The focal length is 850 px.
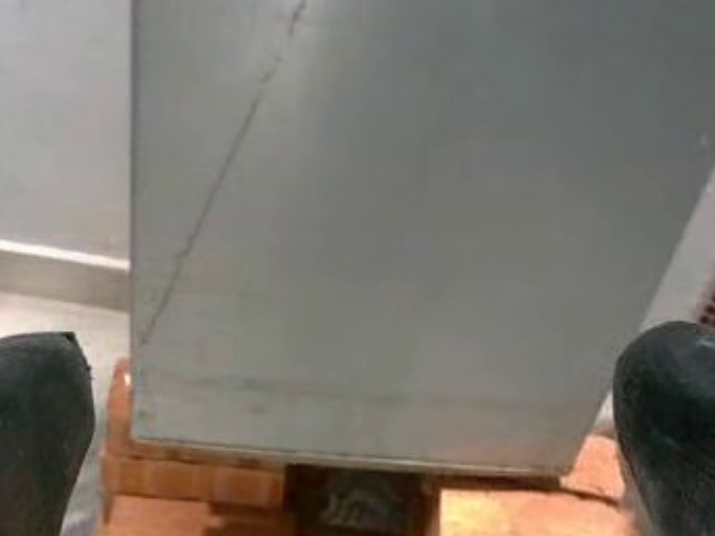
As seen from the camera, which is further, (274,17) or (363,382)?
(363,382)

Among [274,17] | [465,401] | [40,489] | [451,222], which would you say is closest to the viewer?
[40,489]

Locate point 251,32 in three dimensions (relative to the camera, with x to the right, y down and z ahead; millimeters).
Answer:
(-73, -160, 586)

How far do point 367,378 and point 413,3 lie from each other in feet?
1.110

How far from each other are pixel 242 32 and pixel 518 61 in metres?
0.193

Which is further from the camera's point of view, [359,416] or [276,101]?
[359,416]

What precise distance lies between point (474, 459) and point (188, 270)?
351mm

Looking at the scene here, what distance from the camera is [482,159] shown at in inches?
25.77

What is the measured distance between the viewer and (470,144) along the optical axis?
2.122ft

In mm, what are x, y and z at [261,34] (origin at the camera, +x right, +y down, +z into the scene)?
(-66, -159, 588)

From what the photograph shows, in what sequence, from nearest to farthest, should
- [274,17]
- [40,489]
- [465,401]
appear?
[40,489] < [274,17] < [465,401]

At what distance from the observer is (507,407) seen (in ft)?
2.664

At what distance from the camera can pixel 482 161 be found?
0.656 m

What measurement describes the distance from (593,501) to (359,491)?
30.1cm

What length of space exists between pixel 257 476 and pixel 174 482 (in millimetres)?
95

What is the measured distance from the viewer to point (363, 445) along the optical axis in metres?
0.819

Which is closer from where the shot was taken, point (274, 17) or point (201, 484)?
point (274, 17)

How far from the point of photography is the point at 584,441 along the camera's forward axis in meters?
0.849

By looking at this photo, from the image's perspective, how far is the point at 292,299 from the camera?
0.719 meters

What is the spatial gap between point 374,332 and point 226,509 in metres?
0.329

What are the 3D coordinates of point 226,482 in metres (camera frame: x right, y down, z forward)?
(-0.147, 0.240, 0.926)

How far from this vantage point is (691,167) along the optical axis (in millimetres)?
679

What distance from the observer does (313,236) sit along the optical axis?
26.89 inches
